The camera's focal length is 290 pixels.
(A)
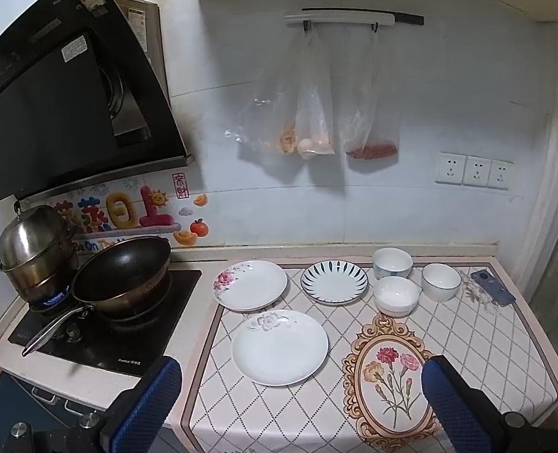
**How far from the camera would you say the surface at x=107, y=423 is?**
65 mm.

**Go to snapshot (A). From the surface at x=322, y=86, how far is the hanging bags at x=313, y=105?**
54 mm.

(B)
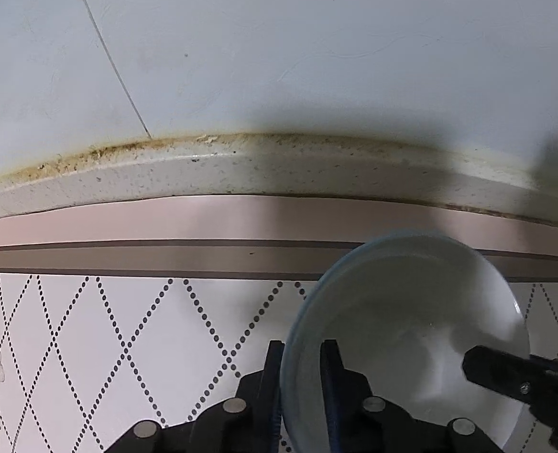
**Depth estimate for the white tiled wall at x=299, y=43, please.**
146 mm.

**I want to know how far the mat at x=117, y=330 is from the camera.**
175 mm.

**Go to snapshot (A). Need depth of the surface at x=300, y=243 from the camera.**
932 mm.

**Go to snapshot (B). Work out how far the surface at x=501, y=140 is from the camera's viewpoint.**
181 mm.

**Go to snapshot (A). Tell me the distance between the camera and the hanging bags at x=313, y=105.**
633 mm.

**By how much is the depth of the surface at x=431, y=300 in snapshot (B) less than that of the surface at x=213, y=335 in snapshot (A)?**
542 mm.

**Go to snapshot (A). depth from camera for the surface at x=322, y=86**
623 mm.

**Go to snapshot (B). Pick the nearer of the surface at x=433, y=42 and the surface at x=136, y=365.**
The surface at x=433, y=42.

